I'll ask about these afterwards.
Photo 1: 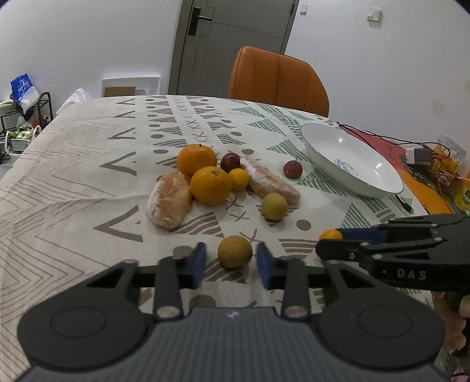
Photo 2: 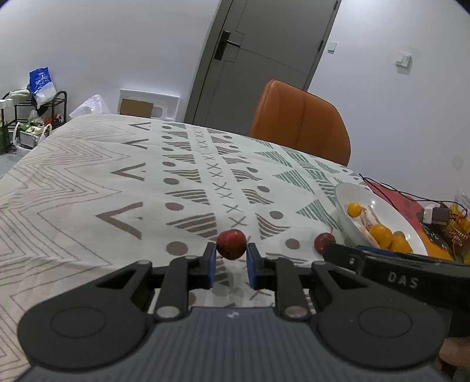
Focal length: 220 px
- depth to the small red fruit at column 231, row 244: 152 millimetres
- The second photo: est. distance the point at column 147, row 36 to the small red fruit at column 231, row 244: 1612 millimetres
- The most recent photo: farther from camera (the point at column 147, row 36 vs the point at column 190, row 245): the point at column 147, row 36
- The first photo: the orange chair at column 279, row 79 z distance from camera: 770 millimetres
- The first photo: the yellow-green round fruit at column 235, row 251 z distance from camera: 156 millimetres
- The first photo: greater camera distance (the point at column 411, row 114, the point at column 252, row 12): the point at column 252, row 12
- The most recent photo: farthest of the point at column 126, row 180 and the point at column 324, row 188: the point at column 324, row 188
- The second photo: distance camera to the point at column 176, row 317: 57 millimetres
